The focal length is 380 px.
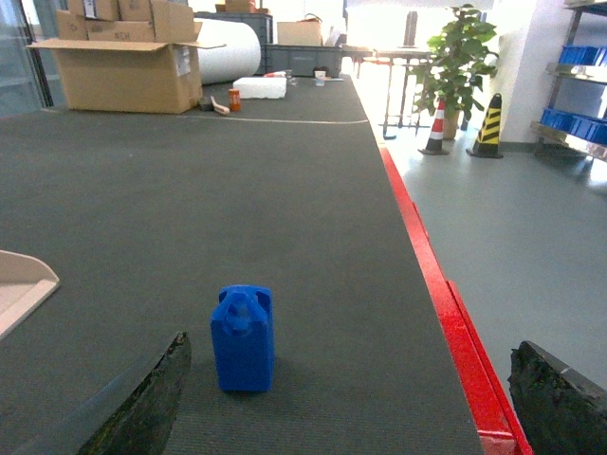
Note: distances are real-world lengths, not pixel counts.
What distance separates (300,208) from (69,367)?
43.7 centimetres

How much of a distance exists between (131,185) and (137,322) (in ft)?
1.483

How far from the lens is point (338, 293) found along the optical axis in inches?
17.80

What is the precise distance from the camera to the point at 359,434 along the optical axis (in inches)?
11.25

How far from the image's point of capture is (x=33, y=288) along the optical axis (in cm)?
43.3

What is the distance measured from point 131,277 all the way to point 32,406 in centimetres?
18.7

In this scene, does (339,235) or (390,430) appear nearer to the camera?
(390,430)

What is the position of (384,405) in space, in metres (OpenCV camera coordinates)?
(0.059, 0.139, 0.309)

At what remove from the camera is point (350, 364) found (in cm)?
34.9

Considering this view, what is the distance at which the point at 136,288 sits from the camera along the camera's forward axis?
449mm

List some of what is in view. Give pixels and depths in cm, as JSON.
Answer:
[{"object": "red strip", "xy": [436, 285], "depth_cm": 47.4}, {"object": "dark mat", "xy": [236, 189], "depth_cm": 76.3}]

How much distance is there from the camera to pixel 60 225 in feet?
1.958

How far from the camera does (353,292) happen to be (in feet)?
1.493

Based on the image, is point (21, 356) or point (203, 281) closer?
point (21, 356)

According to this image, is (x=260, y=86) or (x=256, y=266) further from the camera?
(x=260, y=86)

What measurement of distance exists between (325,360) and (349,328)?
5.4cm

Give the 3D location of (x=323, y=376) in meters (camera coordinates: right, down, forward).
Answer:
(0.010, 0.124, 0.334)

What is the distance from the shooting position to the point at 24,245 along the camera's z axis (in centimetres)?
53.6
